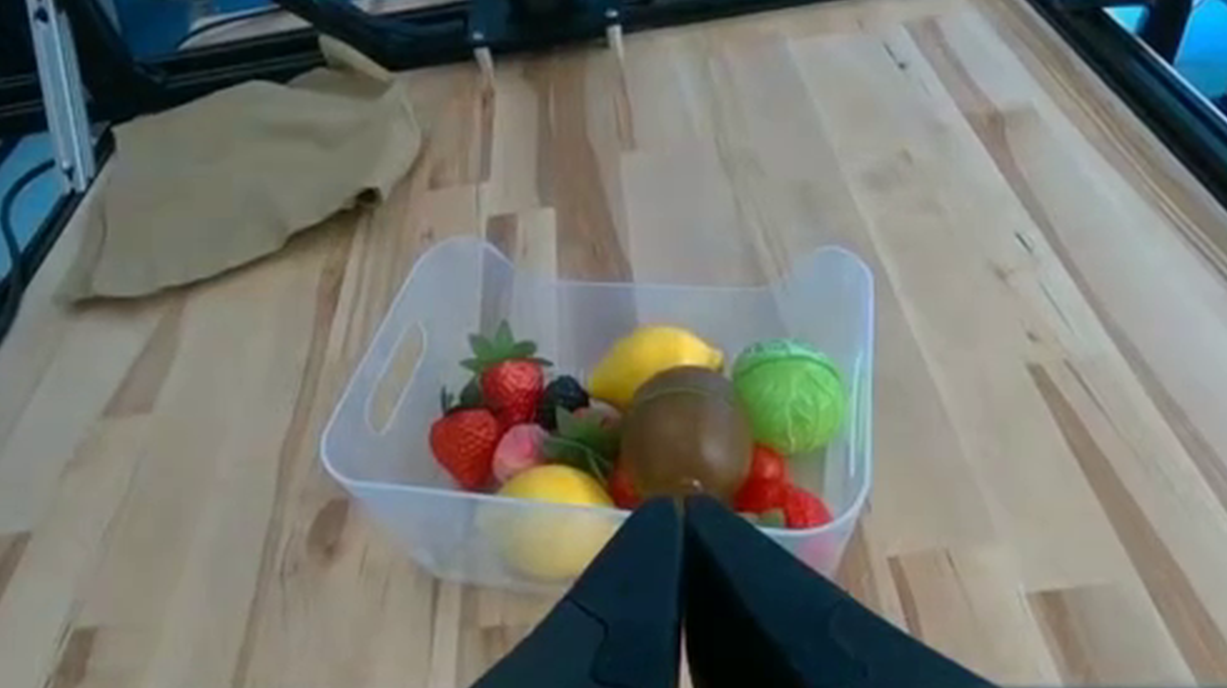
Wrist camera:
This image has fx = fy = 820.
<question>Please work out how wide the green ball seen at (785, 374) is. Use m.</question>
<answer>0.042 m</answer>
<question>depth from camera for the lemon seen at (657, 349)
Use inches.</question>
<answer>14.4 in</answer>
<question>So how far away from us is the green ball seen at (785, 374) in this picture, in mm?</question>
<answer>333 mm</answer>
